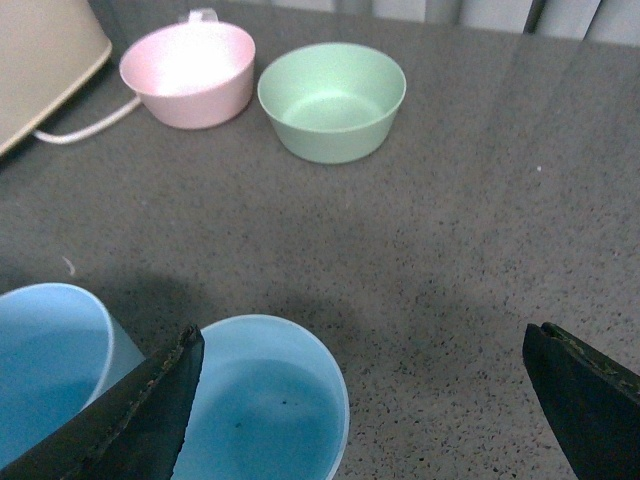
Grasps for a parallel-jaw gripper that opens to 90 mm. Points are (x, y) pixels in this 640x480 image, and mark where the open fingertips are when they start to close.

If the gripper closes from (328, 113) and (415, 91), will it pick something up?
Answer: Yes

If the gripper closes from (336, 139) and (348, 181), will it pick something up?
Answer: Yes

